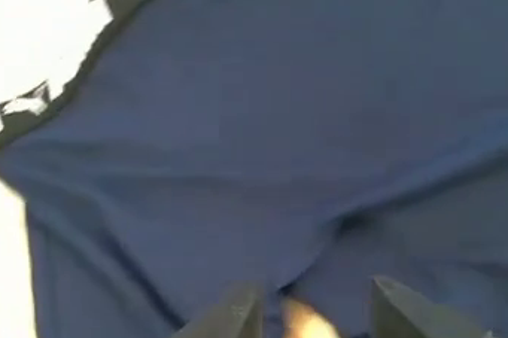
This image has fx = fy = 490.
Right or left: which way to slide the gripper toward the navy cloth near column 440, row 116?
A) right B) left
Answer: A
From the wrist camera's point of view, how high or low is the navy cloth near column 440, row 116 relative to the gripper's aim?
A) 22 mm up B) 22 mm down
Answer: A
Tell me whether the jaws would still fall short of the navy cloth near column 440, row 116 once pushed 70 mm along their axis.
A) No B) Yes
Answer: B
